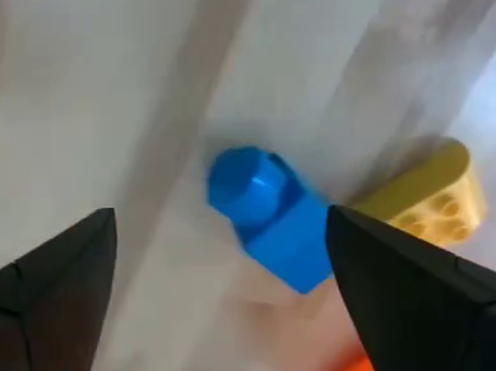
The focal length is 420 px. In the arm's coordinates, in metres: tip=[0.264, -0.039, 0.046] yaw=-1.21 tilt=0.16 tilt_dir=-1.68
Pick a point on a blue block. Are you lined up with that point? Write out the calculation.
Blue block: at (260, 194)
Spot straight below the gripper: (196, 144)
Error right in the image ≈ 0.018 m
Error up in the image ≈ -0.009 m
Image right, in the arm's axes = (cos(yaw), sin(yaw)) = (cos(-1.21), sin(-1.21)) = (0.353, -0.936)
Image up, in the arm's axes = (-sin(yaw), cos(yaw)) = (0.936, 0.353)
Move = error right × image right + error up × image up = 0.018 × (0.353, -0.936) + (-0.009) × (0.936, 0.353) = (-0.002, -0.020) m
Goal = tip + move = (0.264, -0.039) + (-0.002, -0.020) = (0.262, -0.059) m
Distance to move = √((-0.002)² + (-0.020)²) = 0.02010 m
Lined up (within 0.02 m)? 0.02010 ≥ 0.02, so no
